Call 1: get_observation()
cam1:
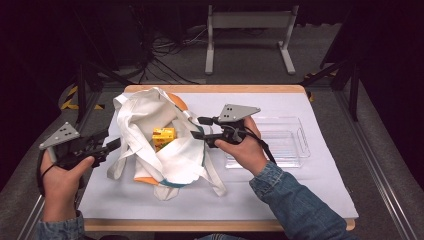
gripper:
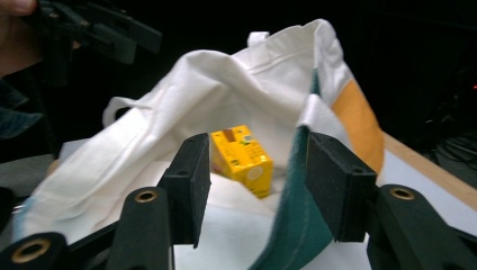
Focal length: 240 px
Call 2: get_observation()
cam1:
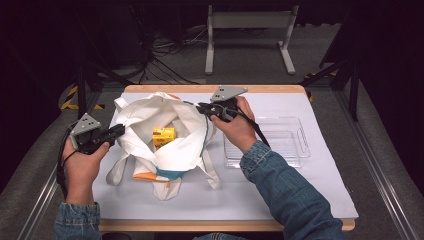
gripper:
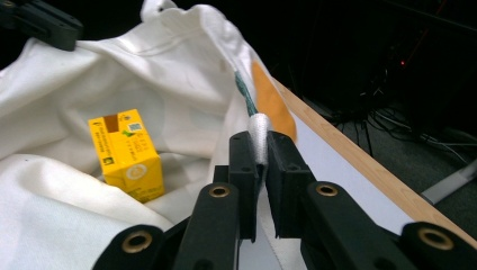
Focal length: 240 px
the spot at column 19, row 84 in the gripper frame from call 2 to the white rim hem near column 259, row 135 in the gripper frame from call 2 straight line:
20.4 centimeters.
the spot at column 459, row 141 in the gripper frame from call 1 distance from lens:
155.6 centimeters.
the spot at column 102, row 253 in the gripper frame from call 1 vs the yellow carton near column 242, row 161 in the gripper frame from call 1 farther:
The yellow carton near column 242, row 161 in the gripper frame from call 1.
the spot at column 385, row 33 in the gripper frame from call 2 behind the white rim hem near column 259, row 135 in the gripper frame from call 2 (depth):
110.8 centimeters.
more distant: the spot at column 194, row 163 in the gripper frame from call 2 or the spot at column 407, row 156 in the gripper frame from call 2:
The spot at column 407, row 156 in the gripper frame from call 2.
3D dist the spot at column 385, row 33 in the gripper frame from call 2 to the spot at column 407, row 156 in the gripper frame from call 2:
72.2 centimeters.
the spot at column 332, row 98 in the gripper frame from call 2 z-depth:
155.9 centimeters.
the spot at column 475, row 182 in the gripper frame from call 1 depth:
126.9 centimeters.
